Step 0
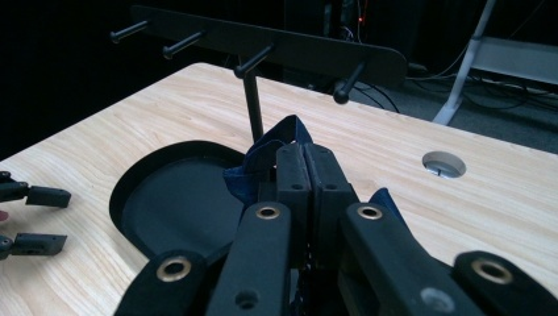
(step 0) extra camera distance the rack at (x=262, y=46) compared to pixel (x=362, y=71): 0.035 metres
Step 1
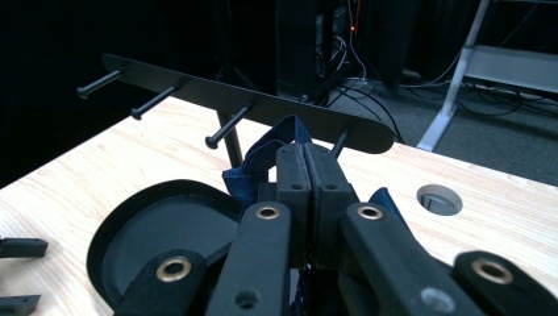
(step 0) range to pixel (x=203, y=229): 0.307 metres
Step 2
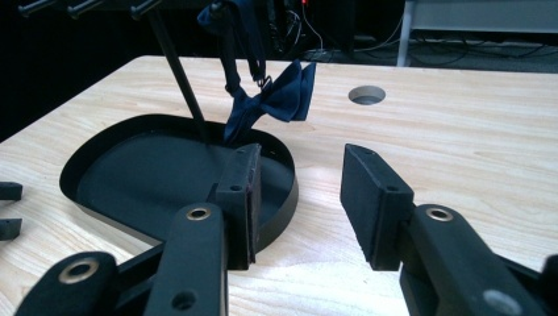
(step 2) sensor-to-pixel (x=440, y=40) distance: 1.729 metres
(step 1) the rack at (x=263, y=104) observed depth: 0.181 metres
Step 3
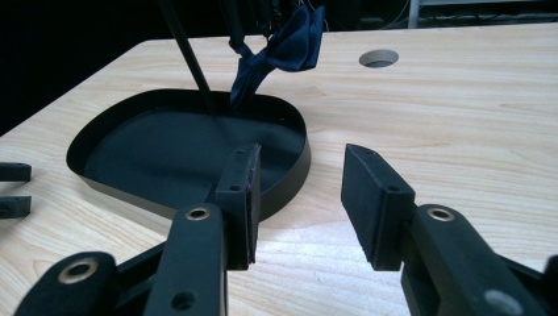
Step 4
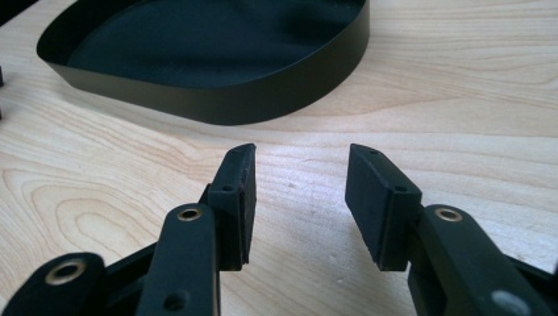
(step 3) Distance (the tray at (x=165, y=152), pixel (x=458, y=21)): 1.903 metres
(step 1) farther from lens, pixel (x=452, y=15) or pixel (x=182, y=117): pixel (x=452, y=15)
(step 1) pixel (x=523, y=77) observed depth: 1.218 metres
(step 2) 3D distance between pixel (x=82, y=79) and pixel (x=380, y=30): 1.664 metres
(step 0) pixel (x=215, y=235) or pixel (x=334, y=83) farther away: pixel (x=334, y=83)
